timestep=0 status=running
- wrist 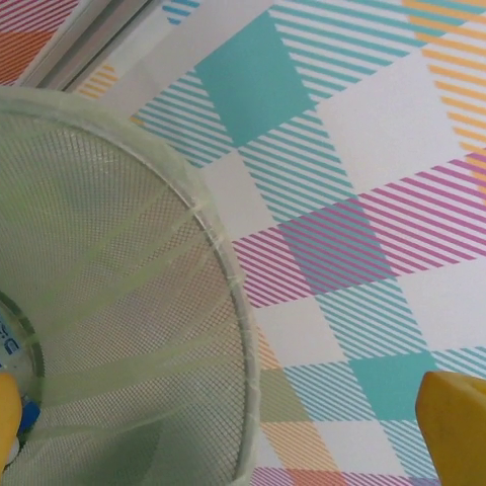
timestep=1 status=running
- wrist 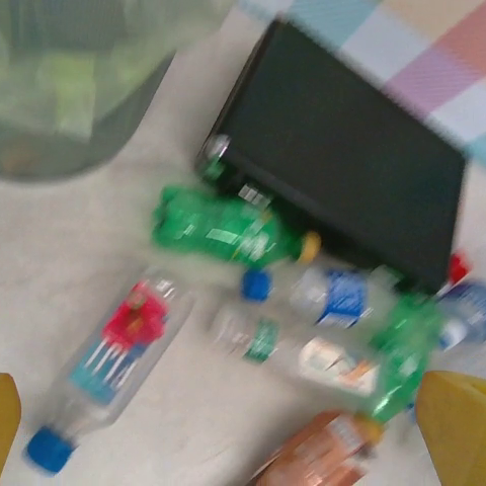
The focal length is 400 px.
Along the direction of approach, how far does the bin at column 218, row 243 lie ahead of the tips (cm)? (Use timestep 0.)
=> 18.4
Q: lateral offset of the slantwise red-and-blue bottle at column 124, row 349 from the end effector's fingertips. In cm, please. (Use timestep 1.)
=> left 6.7
